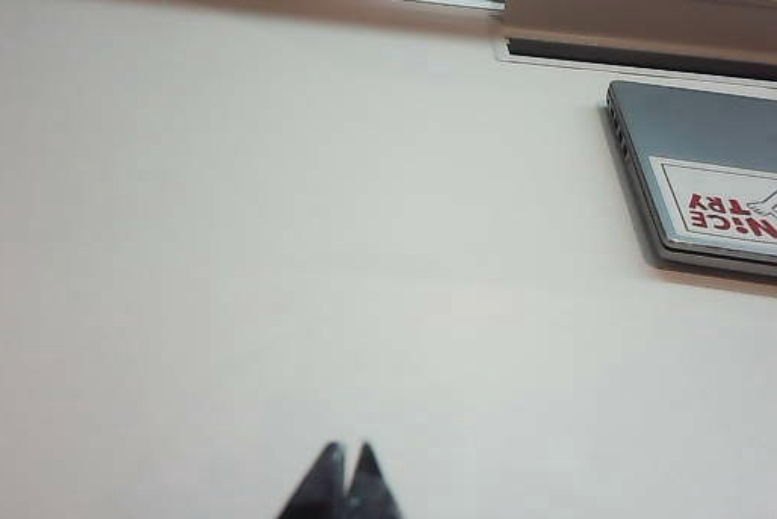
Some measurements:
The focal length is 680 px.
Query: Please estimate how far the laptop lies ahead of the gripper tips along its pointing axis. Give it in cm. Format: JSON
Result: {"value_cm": 32.4}
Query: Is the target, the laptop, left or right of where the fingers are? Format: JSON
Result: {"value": "right"}
